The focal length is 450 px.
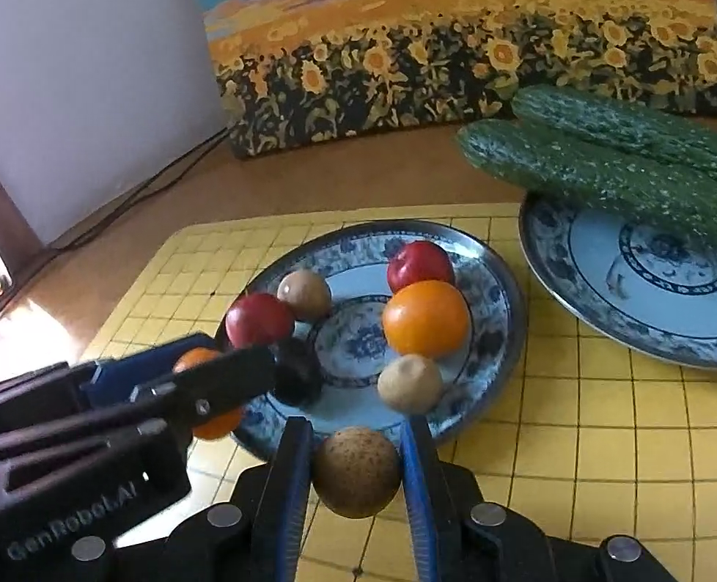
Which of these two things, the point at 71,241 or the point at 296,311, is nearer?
the point at 296,311

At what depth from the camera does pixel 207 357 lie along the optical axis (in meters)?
0.15

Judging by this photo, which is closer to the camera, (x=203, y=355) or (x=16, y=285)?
(x=203, y=355)

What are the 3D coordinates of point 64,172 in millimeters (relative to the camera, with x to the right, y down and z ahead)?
(-359, -150, 454)

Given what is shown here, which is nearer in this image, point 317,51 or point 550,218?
point 550,218

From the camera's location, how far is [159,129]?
47.9 cm

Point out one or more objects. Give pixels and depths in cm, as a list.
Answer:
- yellow grid mat (652, 459): 13.1 cm
- brown speckled round fruit (356, 470): 10.2 cm
- sunflower painting (468, 64): 34.3 cm

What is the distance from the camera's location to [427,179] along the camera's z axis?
0.31m

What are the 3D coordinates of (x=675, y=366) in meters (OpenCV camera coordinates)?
(0.133, 0.030, 0.153)

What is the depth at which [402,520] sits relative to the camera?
145 mm

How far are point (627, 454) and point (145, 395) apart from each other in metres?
0.16

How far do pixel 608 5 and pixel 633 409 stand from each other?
336 mm

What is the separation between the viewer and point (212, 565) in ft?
0.20

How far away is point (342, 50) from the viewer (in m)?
0.36

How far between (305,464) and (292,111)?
0.37 m

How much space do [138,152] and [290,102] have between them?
8.65 inches

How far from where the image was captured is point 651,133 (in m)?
0.19

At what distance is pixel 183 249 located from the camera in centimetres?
33.1
